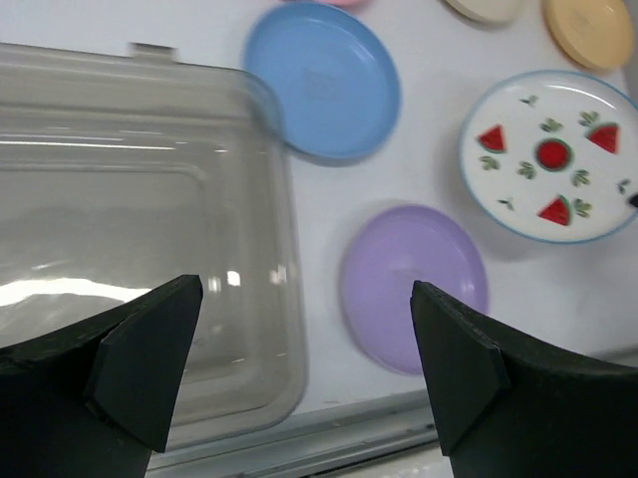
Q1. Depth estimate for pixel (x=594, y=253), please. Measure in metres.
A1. 0.603 m

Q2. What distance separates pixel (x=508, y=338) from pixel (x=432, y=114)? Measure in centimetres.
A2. 50.2 cm

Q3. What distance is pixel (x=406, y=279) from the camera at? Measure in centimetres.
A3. 47.5 cm

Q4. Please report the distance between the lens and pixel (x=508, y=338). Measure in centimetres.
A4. 8.8 cm

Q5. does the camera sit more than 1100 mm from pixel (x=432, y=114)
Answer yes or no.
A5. no

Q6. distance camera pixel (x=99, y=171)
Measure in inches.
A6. 14.7 in

